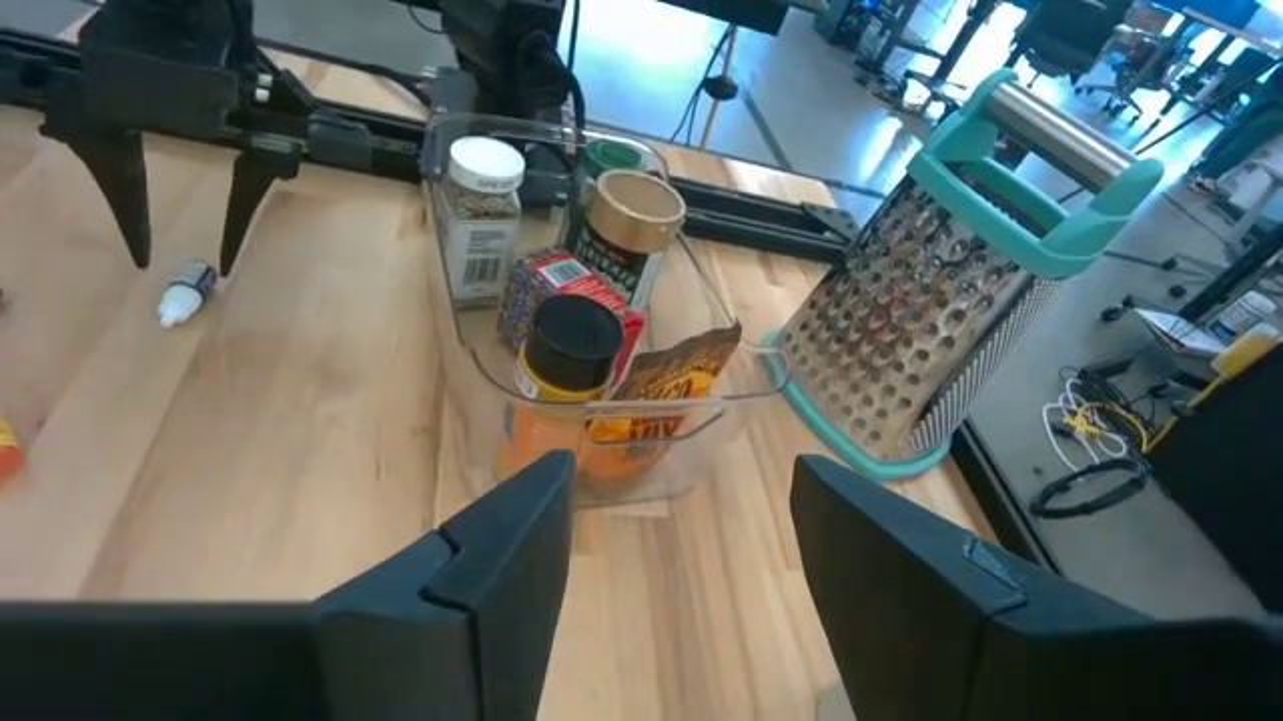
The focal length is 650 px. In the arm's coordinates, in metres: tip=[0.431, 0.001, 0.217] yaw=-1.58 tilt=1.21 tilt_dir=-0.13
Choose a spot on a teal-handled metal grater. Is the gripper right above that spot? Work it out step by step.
Teal-handled metal grater: pixel (943, 281)
Where the gripper would land: below the picture
Gap right in the picture: about 0.215 m
Gap up in the picture: about 0.265 m
Picture right, in the arm's axes = (cos(yaw), sin(yaw)) = (cos(-1.58), sin(-1.58)) = (-0.009, -1.000)
Picture up, in the arm's axes = (-sin(yaw), cos(yaw)) = (1.000, -0.009)
Move = gap right * picture right + gap up * picture up = 0.215 * (-0.009, -1.000) + 0.265 * (1.000, -0.009) = (0.263, -0.217) m
Target = tip + move = (0.431, 0.001) + (0.263, -0.217) = (0.694, -0.216) m
Distance to move = sqrt(0.263^2 + (-0.217)^2) = 0.341 m
Lined up (within 0.02 m)? 0.341 >= 0.02, so no
